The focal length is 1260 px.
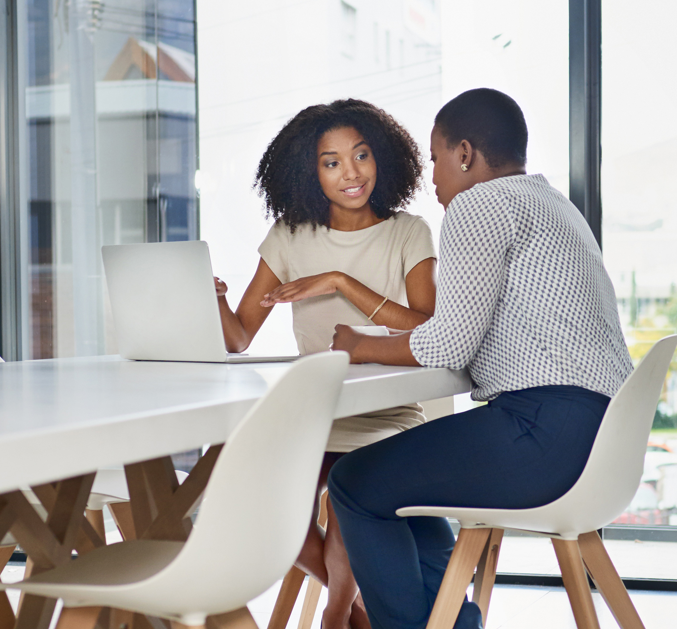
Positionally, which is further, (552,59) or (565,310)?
(552,59)

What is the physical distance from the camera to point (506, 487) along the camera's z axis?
229cm

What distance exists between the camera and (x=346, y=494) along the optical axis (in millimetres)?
2407

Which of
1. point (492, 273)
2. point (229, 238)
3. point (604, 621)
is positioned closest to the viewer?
point (492, 273)

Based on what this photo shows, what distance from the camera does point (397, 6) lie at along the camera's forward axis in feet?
12.8

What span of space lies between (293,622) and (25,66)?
2.09m

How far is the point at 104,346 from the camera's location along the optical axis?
425 centimetres

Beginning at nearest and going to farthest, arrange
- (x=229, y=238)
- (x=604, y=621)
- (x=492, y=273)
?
(x=492, y=273) → (x=604, y=621) → (x=229, y=238)

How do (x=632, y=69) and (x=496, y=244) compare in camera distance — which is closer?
(x=496, y=244)

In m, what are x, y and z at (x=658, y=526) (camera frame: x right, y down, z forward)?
(0.97, 0.65, 3.79)

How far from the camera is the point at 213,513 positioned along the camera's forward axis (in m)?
1.50

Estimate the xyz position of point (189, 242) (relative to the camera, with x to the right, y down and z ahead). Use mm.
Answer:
(-268, -130, 2305)

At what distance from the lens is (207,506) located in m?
1.50

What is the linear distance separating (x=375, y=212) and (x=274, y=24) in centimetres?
105

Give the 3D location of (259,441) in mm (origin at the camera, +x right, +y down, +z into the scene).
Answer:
(-93, 151, 1512)

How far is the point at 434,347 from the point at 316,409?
76 centimetres

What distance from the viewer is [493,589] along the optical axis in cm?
381

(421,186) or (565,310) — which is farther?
(421,186)

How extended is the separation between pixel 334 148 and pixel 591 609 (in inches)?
55.2

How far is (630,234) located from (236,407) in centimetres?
236

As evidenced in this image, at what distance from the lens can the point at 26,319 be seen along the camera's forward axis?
4.34 meters

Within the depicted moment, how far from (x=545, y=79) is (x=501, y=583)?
5.11 feet

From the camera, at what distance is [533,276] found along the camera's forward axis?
7.68 feet
